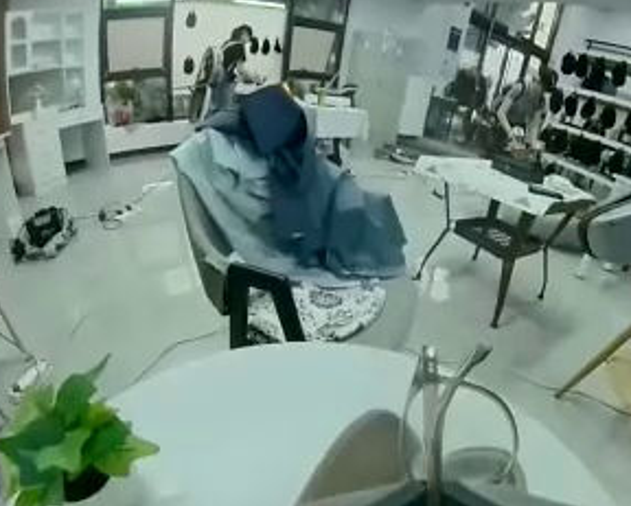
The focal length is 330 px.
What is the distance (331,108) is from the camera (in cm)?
243.9

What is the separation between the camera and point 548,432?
0.210 meters

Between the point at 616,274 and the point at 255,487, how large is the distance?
2.846 meters

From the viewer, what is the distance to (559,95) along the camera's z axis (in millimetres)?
2630

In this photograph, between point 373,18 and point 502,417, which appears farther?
point 373,18

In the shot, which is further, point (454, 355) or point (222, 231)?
point (454, 355)

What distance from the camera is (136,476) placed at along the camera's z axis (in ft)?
0.693

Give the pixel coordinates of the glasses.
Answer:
[456, 410]

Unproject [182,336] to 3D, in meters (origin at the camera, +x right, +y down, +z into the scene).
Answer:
(-0.539, 0.312, 1.333)

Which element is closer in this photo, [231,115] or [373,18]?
[231,115]

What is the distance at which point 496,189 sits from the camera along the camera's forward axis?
1.153 m

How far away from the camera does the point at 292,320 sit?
55.0cm

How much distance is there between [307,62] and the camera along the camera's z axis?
4.499 m

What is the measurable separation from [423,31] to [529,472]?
529.4 cm

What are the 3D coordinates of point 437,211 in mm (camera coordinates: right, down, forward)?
(995, -377, 2682)

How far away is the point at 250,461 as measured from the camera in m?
0.224

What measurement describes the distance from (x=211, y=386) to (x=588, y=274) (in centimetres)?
253.0

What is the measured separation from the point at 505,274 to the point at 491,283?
0.489m
